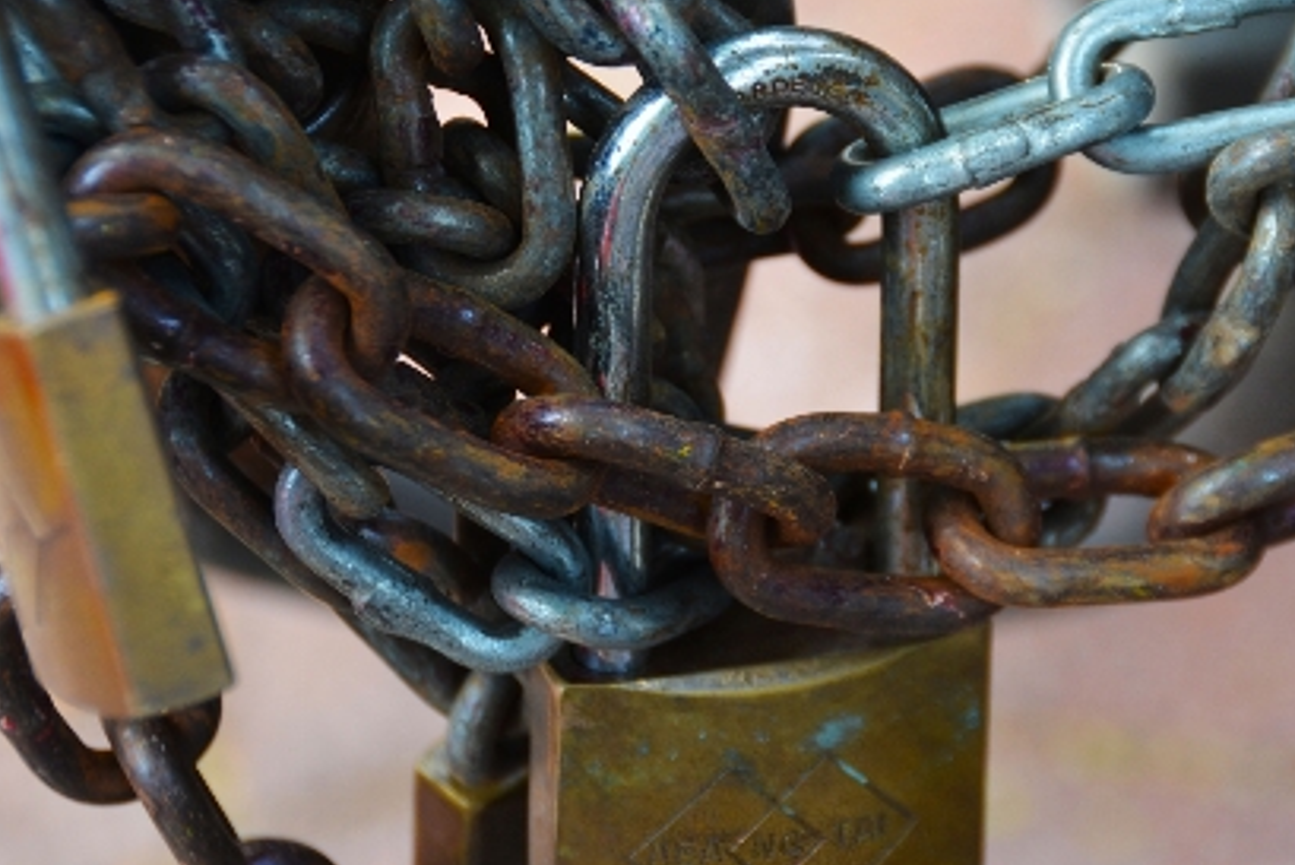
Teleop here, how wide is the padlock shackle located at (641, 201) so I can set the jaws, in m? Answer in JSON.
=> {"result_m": 0.039}
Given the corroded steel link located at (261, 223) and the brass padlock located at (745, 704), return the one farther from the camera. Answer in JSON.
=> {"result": "brass padlock"}
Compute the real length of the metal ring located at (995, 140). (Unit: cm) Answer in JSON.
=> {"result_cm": 3.6}
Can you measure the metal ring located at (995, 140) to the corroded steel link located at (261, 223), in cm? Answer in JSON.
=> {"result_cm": 7.9}
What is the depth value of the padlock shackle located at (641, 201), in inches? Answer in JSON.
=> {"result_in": 12.5}
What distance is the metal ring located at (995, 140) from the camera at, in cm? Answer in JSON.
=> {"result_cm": 31.4}
